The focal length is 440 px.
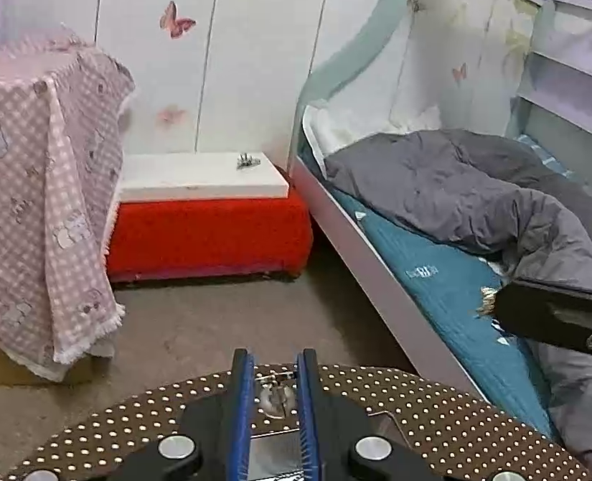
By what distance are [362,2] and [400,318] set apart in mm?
1169

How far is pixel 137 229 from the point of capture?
1.31 metres

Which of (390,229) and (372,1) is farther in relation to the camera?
(372,1)

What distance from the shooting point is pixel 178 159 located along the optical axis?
5.014 feet

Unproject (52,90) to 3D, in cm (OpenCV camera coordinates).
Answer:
(-43.9, -27.9, 68.9)

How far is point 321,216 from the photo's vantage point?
1.52 metres

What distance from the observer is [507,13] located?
5.509ft

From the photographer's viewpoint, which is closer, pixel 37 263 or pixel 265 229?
pixel 37 263

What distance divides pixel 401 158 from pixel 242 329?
773mm

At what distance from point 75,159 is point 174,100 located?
0.79 meters

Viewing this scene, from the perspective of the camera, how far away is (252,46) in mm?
1470

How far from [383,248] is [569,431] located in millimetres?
689

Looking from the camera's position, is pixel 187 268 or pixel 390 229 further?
pixel 187 268

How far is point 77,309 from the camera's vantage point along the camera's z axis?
32.38 inches

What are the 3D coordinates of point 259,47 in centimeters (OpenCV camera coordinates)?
(-12.5, -69.1, 148.1)

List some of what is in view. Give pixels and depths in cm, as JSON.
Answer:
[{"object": "small pale trinket", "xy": [276, 395], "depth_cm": 35.2}, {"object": "pink checked cloth", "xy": [0, 184], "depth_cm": 72.4}, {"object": "bed", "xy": [452, 299], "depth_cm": 100.9}]

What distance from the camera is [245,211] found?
4.655ft

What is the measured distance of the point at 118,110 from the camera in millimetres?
1249
